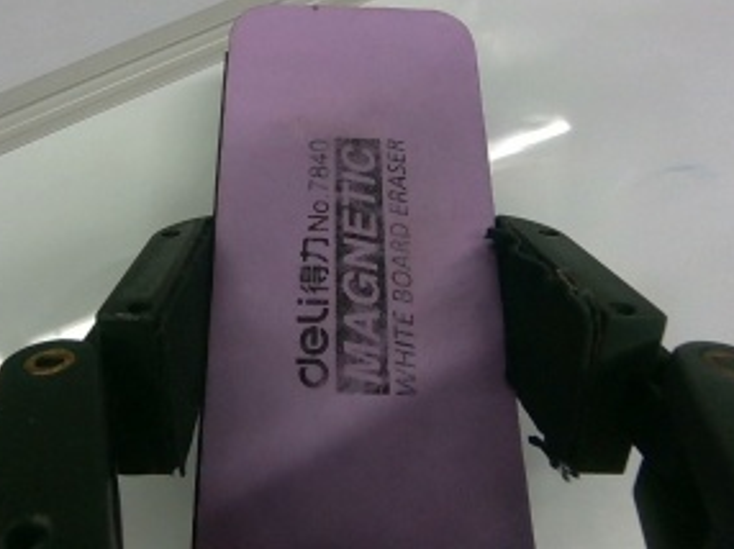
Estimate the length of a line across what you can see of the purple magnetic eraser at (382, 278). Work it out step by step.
Physical size ≈ 4.4 cm
Opposite edges: (214, 278), (496, 278)
Size in pixels = 496 - 214 = 282 px
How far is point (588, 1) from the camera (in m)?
0.149
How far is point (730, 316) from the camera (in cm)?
11.8
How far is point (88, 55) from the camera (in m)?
0.163
